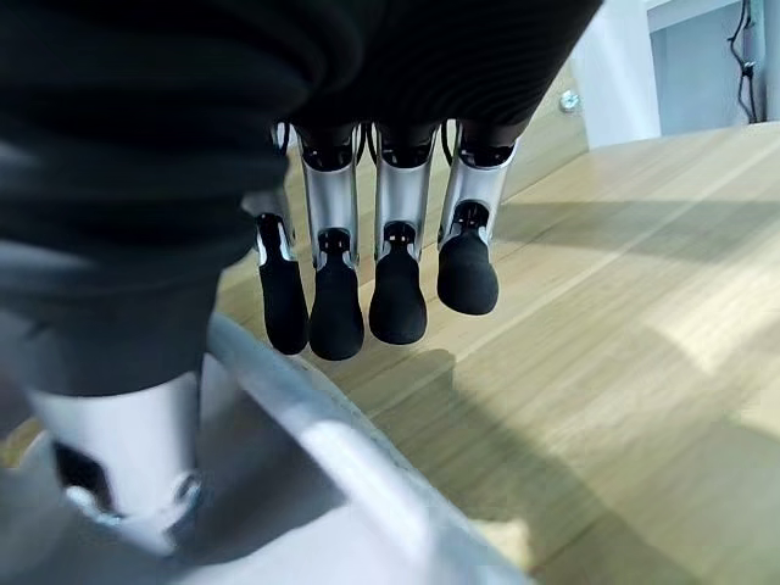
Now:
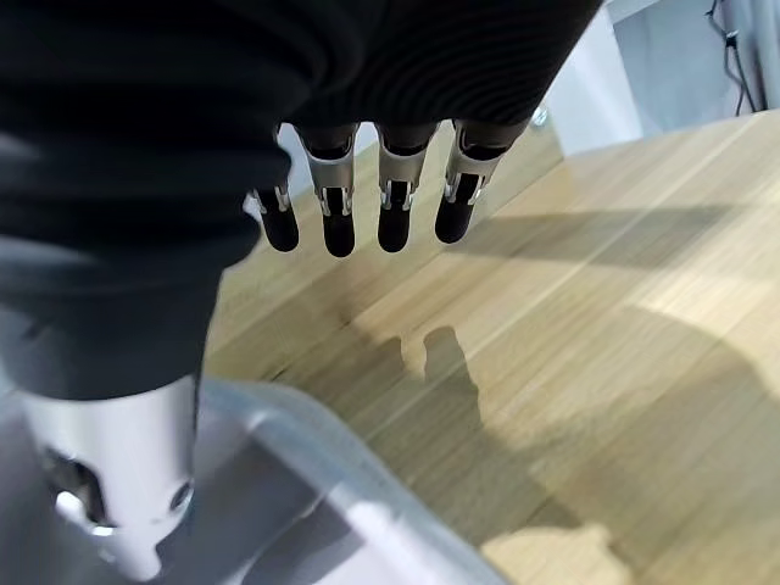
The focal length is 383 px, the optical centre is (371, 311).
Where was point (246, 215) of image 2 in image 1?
on the gripper
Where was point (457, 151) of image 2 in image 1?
on the gripper
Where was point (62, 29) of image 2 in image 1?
on the gripper
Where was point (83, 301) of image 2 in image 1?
on the gripper
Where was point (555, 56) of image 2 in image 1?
on the gripper
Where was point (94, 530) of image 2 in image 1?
on the gripper
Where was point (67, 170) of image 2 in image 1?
on the gripper
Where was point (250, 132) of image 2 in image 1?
on the gripper
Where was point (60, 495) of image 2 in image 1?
on the gripper
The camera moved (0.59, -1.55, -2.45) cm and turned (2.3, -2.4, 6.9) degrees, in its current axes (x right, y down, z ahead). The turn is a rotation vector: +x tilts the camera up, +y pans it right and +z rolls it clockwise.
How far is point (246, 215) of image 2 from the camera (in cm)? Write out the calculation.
Same point in image 1: it moves with the camera, so can't triangulate
Depth by eye ≈ 6.2 cm
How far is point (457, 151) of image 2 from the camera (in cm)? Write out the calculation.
Same point in image 1: it moves with the camera, so can't triangulate
Depth by eye ≈ 12.8 cm
